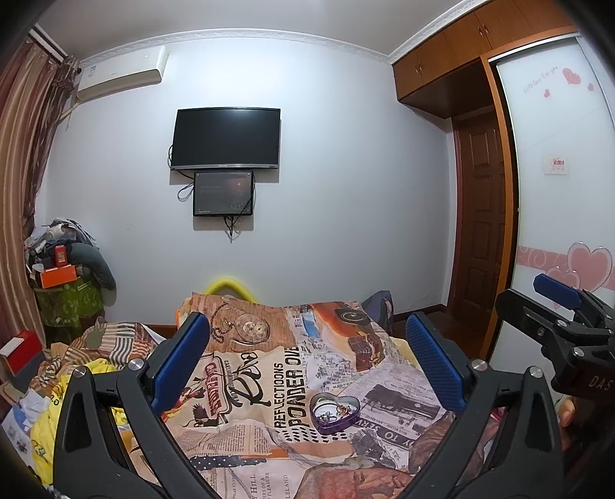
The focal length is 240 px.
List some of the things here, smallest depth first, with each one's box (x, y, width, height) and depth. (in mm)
- purple heart-shaped tin: [310, 392, 50, 43]; 372 mm
- black flat-screen television: [170, 107, 111, 63]; 1333 mm
- small black monitor: [193, 170, 61, 46]; 1392 mm
- brown wooden door: [393, 51, 30, 48]; 1526 mm
- brown wooden door: [449, 111, 56, 224]; 1734 mm

